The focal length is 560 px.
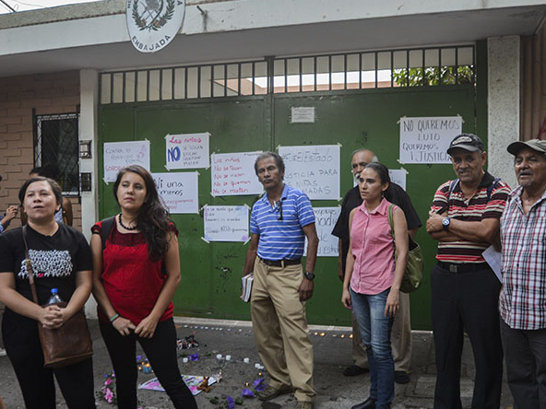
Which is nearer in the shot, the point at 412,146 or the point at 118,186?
the point at 118,186

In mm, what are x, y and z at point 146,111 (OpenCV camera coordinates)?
(-1672, -1219, 7477)

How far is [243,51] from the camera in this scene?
6773 millimetres

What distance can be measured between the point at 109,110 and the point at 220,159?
1781mm

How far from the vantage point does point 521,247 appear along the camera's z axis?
10.1 feet

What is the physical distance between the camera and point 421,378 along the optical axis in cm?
487

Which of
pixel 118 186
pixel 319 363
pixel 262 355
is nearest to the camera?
pixel 118 186

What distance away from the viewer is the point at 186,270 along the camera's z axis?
735 centimetres

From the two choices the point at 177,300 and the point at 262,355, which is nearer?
the point at 262,355

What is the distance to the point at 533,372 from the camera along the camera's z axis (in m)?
3.20

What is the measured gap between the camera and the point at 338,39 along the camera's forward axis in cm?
621

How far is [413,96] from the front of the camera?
6.29m

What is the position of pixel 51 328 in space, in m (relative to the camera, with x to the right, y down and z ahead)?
(-1.21, 0.68, 3.05)

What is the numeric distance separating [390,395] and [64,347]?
2.16 meters

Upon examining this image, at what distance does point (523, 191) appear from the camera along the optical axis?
3227 millimetres

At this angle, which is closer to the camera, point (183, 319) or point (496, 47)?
point (496, 47)

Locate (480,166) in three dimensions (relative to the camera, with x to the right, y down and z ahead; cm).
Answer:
(133, -24, 354)

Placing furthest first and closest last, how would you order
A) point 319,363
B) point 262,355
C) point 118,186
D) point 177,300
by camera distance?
point 177,300, point 319,363, point 262,355, point 118,186

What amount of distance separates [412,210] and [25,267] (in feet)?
9.96

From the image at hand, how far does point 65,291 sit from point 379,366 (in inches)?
83.0

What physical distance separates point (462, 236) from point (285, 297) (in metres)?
1.48

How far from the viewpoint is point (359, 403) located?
4.37 m

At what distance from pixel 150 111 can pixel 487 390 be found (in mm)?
5497
